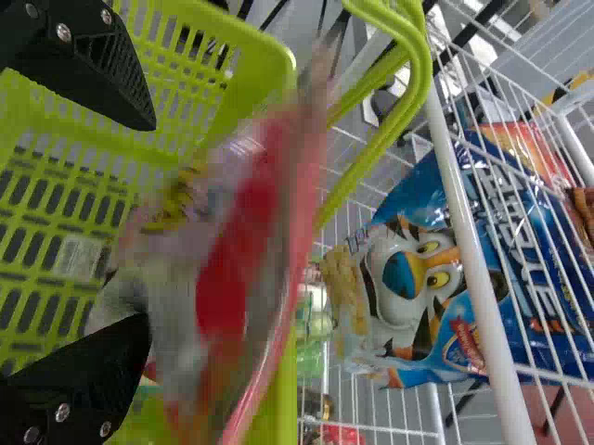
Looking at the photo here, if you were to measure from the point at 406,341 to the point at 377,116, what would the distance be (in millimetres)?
1954

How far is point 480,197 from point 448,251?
64mm

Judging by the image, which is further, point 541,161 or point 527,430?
point 541,161

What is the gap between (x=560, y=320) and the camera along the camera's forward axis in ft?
1.015

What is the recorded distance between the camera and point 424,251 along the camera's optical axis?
0.394 meters

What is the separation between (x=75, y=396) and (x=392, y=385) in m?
0.410

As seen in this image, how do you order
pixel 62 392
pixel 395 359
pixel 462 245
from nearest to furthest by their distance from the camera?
pixel 62 392, pixel 462 245, pixel 395 359

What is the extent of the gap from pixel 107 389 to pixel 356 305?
1.129ft

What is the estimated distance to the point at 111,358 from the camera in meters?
0.120

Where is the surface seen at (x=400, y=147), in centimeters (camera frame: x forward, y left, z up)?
(214.9, -58.3, 42.8)

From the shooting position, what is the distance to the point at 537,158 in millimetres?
392

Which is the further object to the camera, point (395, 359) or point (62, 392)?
point (395, 359)

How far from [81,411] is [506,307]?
335 mm

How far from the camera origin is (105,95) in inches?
5.02

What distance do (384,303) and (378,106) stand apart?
6.611ft

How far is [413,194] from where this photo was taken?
1.424 ft

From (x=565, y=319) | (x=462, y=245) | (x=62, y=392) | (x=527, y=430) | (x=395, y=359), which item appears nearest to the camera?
(x=62, y=392)

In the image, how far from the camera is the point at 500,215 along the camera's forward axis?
1.181 ft

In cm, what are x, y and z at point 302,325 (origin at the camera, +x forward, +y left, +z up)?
(68.6, -0.2, -19.8)

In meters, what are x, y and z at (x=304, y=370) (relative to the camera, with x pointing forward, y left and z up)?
(0.657, -0.007, -0.271)

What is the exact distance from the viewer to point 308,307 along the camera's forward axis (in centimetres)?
70.5

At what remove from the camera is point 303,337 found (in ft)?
2.244

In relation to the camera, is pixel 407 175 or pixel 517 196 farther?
pixel 407 175
